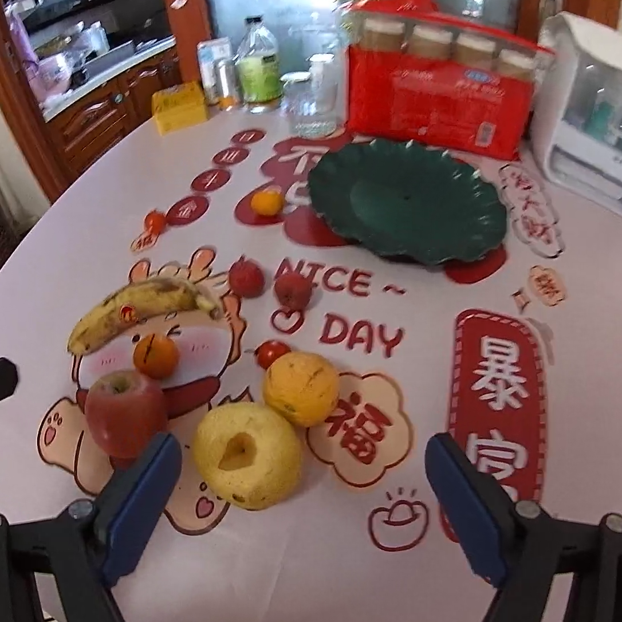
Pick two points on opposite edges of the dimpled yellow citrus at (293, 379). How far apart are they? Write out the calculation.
Actual size ≈ 5.1 cm
Edge pixels: (272, 362), (332, 410)
Size in pixels = √((332 − 272)² + (410 − 362)²) = 77 px
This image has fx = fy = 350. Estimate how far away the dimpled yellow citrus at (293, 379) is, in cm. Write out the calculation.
Depth = focal length × actual size ÷ size in pixels = 350 × 5.1 ÷ 77 = 23.2 cm
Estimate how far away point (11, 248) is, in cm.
100.4
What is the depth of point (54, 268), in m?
0.375
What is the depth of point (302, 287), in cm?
29.2
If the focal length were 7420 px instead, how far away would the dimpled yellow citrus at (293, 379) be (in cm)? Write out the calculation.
Depth = focal length × actual size ÷ size in pixels = 7420 × 5.1 ÷ 77 = 491.5 cm
